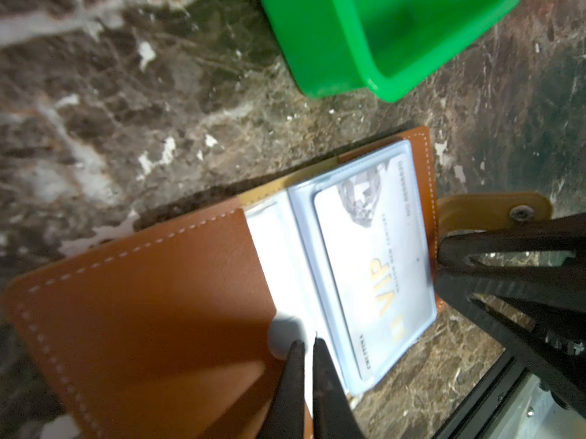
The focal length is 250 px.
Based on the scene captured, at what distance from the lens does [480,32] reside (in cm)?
7.8

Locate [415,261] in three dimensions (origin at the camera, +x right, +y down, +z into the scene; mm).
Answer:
(61, 19, 120)

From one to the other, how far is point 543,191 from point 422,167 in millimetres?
190

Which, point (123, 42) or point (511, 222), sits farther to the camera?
point (511, 222)

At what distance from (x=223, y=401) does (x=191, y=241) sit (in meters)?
0.055

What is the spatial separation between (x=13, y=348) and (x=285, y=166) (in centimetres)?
8.7

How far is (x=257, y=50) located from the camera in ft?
0.276

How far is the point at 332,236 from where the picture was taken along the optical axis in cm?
9.4

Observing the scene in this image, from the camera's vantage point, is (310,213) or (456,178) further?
(456,178)

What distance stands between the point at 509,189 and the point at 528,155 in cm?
3.9

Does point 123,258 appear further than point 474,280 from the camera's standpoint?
No

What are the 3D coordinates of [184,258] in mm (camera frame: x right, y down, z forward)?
(-33, 11, 78)

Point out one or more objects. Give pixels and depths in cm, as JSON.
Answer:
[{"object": "tan card holder", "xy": [152, 304], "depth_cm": 7.6}, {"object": "white VIP credit card", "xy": [377, 266], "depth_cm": 10.7}, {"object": "green tray", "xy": [342, 57], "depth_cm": 5.9}]

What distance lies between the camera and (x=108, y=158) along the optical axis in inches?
2.74

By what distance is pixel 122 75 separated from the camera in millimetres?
69

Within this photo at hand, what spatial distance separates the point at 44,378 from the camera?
0.069 m

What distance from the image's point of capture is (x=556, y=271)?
9.2 cm

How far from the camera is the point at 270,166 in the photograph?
3.59 inches
